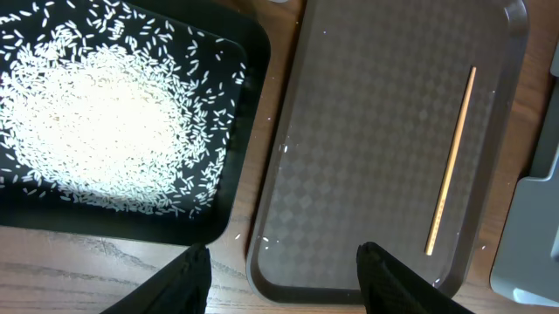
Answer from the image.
What's the left-right separation from the fingertips to the brown tray near (389,51) (centimetres)?

right 12

how much do we shift the wrist sideways to center the fingers on the black tray near (53,215)
(Unit: centimetres)

left 17

How far to go forward till I'm level with the brown tray near (389,51) (centimetres)? Number only.

26

up/down in my cam frame to face the brown tray near (389,51)

up

